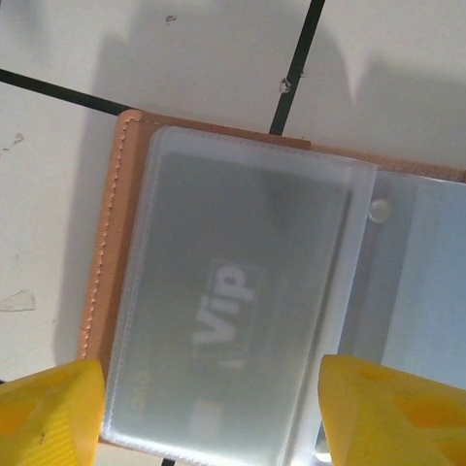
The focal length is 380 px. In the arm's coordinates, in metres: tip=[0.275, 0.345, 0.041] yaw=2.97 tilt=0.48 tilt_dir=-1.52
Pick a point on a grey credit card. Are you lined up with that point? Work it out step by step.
Grey credit card: pixel (230, 311)
Spot straight below the gripper: (216, 354)
Error right in the picture ≈ 0.005 m
Error up in the picture ≈ 0.013 m
Picture right, in the arm's axes = (cos(yaw), sin(yaw)) = (cos(2.97), sin(2.97)) = (-0.985, 0.171)
Picture up, in the arm's axes = (-sin(yaw), cos(yaw)) = (-0.171, -0.985)
Move = error right × picture right + error up × picture up = 0.005 × (-0.985, 0.171) + 0.013 × (-0.171, -0.985) = (-0.007, -0.012) m
Goal = tip + move = (0.275, 0.345) + (-0.007, -0.012) = (0.268, 0.333) m
Length of the move = √((-0.007)² + (-0.012)²) = 0.014 m
Lined up (within 0.02 m)? 0.014 < 0.02, so yes
